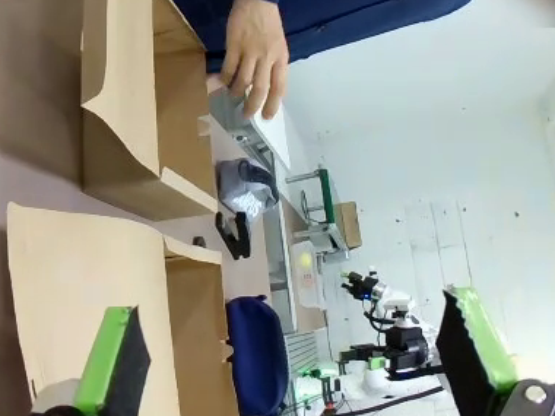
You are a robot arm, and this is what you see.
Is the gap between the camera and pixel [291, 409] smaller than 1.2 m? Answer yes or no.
No
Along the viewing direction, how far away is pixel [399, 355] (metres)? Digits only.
1.045
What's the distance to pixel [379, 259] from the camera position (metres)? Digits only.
4.010
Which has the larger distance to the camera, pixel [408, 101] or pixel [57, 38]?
pixel [408, 101]
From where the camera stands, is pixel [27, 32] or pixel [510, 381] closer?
pixel [510, 381]
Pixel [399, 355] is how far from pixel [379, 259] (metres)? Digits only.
3.012
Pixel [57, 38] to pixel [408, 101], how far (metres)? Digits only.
3.720
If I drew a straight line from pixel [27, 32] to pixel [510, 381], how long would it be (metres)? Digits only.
0.472
